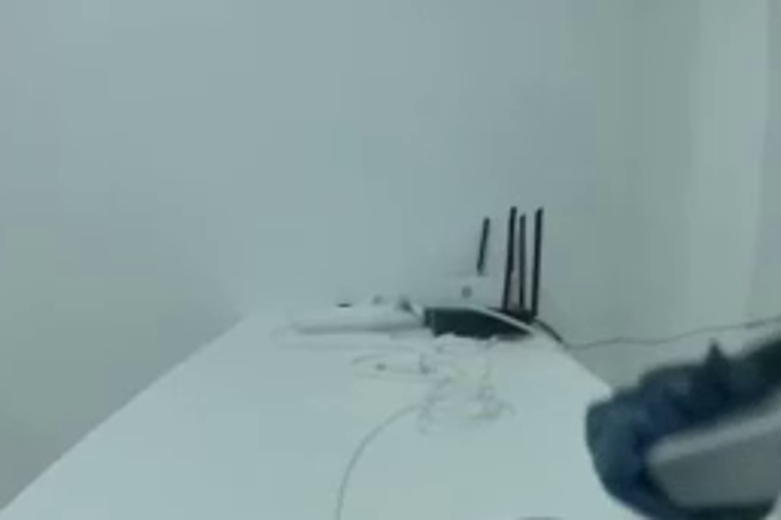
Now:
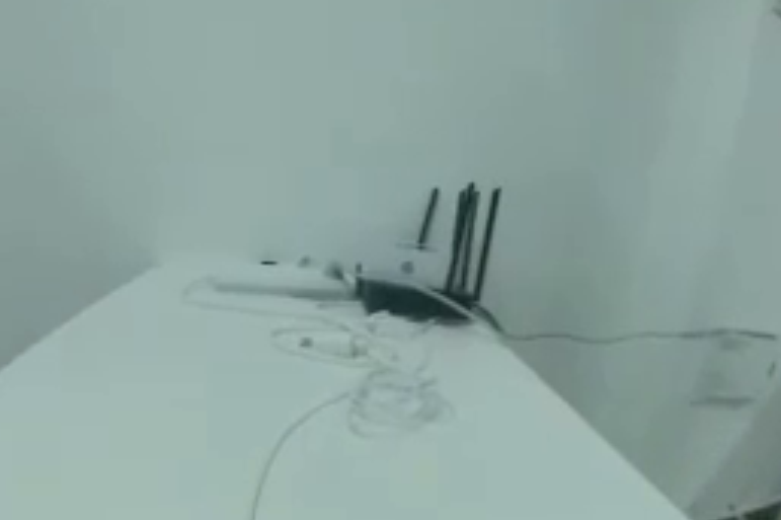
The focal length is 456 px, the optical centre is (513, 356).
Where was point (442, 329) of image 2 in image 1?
[504, 344]
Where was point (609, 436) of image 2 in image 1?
hidden
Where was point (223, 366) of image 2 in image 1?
[306, 393]
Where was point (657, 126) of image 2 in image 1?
[687, 124]
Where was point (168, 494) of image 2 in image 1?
[264, 493]
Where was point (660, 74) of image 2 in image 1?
[681, 74]
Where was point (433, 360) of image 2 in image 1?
[494, 370]
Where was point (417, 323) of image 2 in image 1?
[481, 341]
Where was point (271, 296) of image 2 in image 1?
[348, 333]
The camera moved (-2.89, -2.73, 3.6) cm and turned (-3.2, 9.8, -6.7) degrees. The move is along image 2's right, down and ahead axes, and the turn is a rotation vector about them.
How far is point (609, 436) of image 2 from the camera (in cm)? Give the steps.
Match in image 1: hidden, so can't triangulate
Estimated depth ≈ 108.1 cm
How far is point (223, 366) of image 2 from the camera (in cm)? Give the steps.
Match in image 1: (306, 393)
Lens distortion: too large to triangulate
Estimated depth ≈ 43.2 cm
